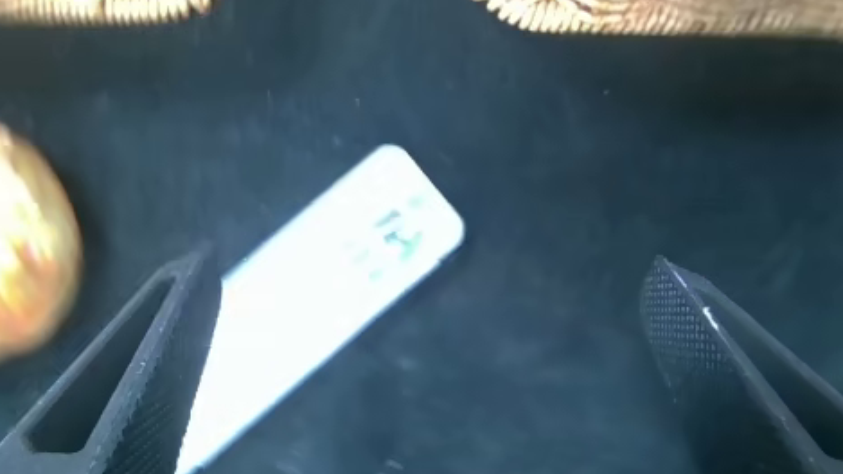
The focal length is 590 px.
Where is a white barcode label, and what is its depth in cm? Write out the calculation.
Position in the image: (372, 236)
Edge pixels: (242, 263), (326, 359)
Apparent size = √((326 - 242)² + (359 - 263)²) = 128 px
Actual size ≈ 3.9 cm
Distance = focal length × actual size / apparent size = 590 × 3.9 / 128 = 18.0 cm
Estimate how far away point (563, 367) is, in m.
0.178
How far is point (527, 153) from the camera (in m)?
0.174
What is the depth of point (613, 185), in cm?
17.2
